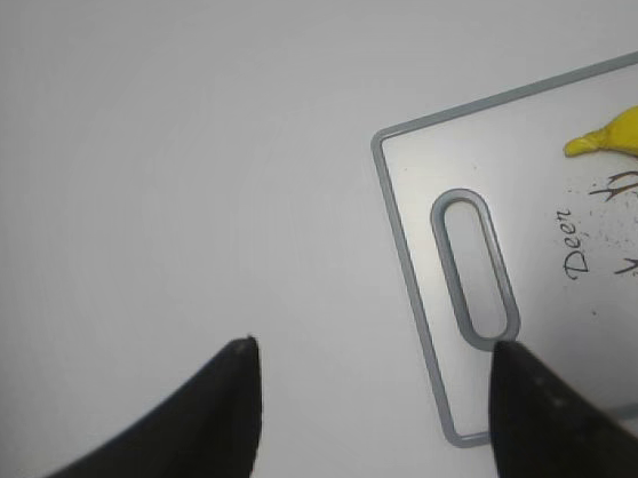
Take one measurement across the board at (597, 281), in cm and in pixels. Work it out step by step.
Real size ~ 22.2 cm
Edge pixels: (547, 80), (632, 418)
Size in pixels = sqrt((632 - 547)**2 + (418 - 80)**2) = 349 px
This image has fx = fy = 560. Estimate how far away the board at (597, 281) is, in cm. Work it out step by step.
Depth = focal length * real size / size in pixels = 560 * 22.2 / 349 = 35.6 cm
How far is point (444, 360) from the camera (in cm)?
37.7
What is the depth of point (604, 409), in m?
0.353
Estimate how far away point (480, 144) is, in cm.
38.3
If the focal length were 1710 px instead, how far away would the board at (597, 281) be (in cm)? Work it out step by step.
Depth = focal length * real size / size in pixels = 1710 * 22.2 / 349 = 108.8 cm
